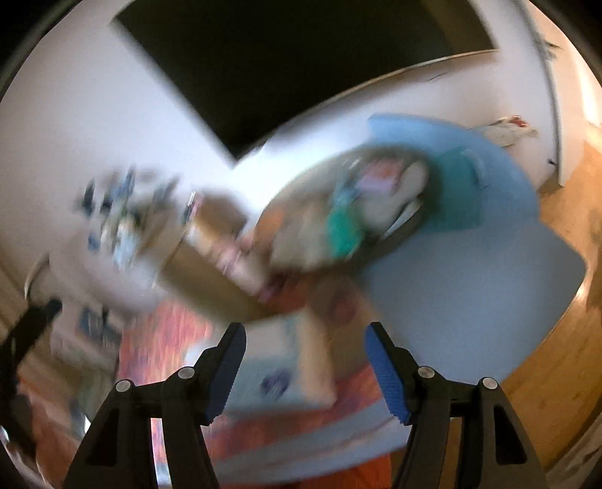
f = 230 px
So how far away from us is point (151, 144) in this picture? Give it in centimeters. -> approx. 43 cm
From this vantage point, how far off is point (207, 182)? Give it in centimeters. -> approx. 54 cm
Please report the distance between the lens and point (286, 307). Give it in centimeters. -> approx. 35 cm
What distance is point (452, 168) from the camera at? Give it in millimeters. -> approx. 279 mm
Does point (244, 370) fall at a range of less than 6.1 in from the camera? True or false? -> false
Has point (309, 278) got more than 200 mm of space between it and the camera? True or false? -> true
